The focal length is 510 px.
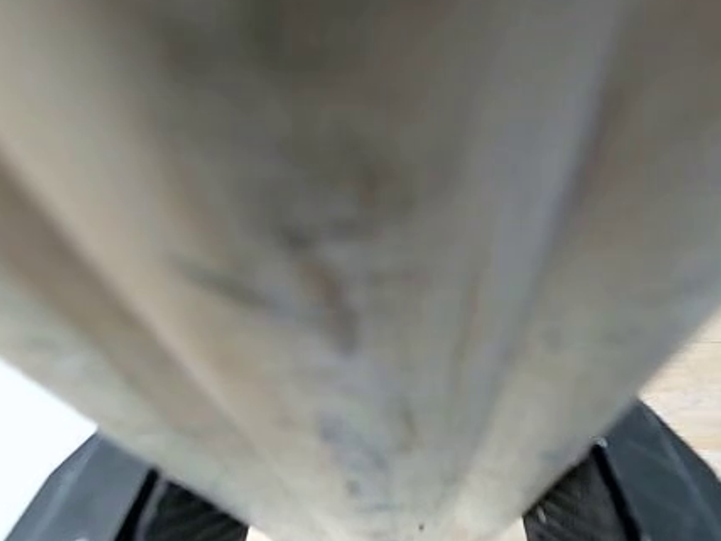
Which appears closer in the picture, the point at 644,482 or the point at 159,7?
the point at 159,7

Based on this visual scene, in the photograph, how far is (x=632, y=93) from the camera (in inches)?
1.29

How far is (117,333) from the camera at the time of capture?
4.7cm

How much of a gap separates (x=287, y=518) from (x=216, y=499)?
0.033 feet

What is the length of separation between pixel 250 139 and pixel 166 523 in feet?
0.16

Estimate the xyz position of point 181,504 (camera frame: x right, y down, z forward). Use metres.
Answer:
(-0.022, 0.029, 0.064)

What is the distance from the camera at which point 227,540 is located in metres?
0.07

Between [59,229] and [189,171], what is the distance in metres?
0.01

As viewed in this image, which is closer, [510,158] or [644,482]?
[510,158]

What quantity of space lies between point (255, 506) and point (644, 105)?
0.208 feet

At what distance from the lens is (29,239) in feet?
0.13

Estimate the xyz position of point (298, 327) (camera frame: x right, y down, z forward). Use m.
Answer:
(-0.005, 0.005, 0.045)

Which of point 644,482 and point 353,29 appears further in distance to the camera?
point 644,482

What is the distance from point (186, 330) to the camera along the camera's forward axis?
0.05 metres

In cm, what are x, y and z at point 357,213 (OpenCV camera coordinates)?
(0.0, -0.4, 3.8)

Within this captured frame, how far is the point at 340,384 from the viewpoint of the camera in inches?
1.95

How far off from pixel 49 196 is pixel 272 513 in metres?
0.05

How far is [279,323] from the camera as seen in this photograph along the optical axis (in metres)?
0.04

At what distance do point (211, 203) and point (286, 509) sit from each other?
47 millimetres

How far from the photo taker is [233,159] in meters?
0.04

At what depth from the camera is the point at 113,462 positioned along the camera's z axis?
6.3 cm
